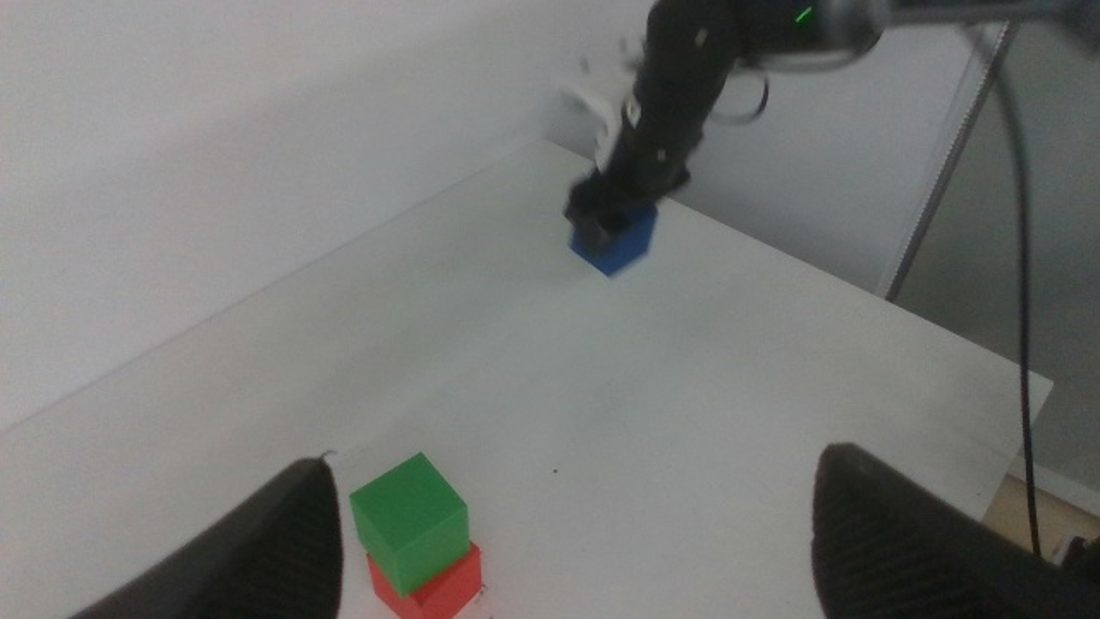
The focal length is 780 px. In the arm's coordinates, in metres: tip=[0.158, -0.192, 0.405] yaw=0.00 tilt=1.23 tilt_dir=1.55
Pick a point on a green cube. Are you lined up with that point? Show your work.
Green cube: at (406, 506)
Spot straight below the gripper: below the picture
Gap right in the picture ≈ -0.077 m
Gap up in the picture ≈ 0.194 m
Picture right, in the arm's axes = (cos(yaw), sin(yaw)) = (cos(0.00), sin(0.00)) = (1.000, 0.000)
Picture up, in the arm's axes = (-sin(yaw), cos(yaw)) = (0.000, 1.000)
Move = gap right × picture right + gap up × picture up = -0.077 × (1.000, 0.000) + 0.194 × (0.000, 1.000) = (-0.077, 0.194) m
New position = tip + move = (0.158, -0.192) + (-0.077, 0.194) = (0.081, 0.002) m
Distance to move = √((-0.077)² + 0.194²) = 0.209 m
Lined up (within 0.02 m)? 0.209 ≥ 0.02, so no
